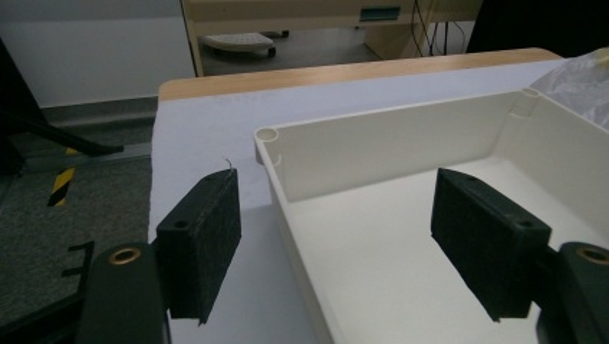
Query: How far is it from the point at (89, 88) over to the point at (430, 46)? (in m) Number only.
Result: 1.702
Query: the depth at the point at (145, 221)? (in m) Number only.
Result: 1.000
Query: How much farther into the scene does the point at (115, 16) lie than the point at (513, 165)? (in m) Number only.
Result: 0.805
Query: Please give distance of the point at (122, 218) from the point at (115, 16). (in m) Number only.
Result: 0.754
